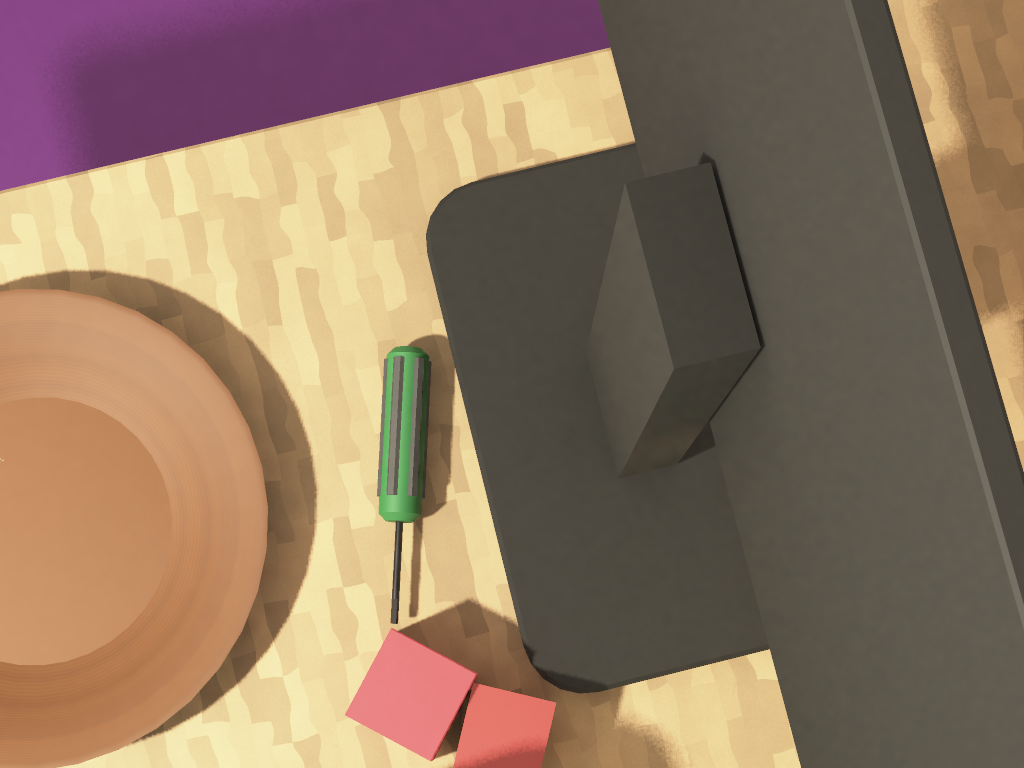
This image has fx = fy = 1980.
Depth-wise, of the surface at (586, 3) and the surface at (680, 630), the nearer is the surface at (680, 630).
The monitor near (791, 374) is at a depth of fifty-two centimetres.
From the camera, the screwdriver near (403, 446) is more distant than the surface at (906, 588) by thirty-six centimetres.
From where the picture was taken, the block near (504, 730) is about seventy-eight centimetres away.
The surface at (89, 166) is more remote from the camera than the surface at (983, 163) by eighty-one centimetres.
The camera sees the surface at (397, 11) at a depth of one hundred sixty-eight centimetres.
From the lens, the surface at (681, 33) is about fifty-seven centimetres away.
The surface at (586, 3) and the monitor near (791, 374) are one hundred twenty centimetres apart.
